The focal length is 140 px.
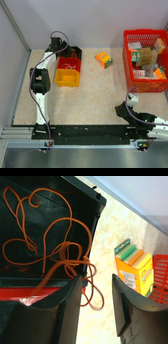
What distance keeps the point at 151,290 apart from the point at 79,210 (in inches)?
12.30

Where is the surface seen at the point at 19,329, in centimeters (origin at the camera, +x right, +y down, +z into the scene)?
(-1.7, 1.9, 3.8)

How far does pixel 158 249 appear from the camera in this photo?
1.757 ft

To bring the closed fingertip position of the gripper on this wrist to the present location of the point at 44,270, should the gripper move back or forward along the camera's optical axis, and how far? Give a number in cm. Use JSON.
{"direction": "forward", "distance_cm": 7.0}

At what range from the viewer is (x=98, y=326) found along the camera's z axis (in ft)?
1.174

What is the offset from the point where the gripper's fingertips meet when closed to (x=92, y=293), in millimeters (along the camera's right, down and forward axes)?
(6, 56, 155)

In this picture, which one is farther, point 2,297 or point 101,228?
point 101,228

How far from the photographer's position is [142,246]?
17.21 inches

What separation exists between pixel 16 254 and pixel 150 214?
1.287ft

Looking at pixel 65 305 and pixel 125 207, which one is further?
pixel 125 207

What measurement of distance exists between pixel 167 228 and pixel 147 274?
300mm

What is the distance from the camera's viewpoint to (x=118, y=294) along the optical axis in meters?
0.095

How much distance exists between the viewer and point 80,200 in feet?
0.598

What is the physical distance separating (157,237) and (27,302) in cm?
49.6

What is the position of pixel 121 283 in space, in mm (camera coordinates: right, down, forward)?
(31, 20, 111)

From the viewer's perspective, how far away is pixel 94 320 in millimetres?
339

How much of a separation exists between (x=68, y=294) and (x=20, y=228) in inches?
5.47

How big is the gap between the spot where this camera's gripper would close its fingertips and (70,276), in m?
0.040

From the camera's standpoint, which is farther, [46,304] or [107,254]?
[107,254]

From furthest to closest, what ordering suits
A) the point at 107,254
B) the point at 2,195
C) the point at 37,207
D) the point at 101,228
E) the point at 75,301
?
1. the point at 107,254
2. the point at 101,228
3. the point at 37,207
4. the point at 2,195
5. the point at 75,301

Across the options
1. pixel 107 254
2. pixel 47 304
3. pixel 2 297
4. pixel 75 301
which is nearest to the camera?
pixel 47 304

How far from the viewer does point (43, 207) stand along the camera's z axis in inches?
8.03

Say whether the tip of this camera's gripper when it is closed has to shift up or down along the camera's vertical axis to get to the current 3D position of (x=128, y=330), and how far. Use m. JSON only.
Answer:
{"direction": "down", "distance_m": 0.017}

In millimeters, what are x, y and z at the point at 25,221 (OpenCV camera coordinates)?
(-79, -52, 192)

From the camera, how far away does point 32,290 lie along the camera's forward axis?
5.39 inches

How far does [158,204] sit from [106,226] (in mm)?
156

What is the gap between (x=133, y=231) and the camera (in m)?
0.383
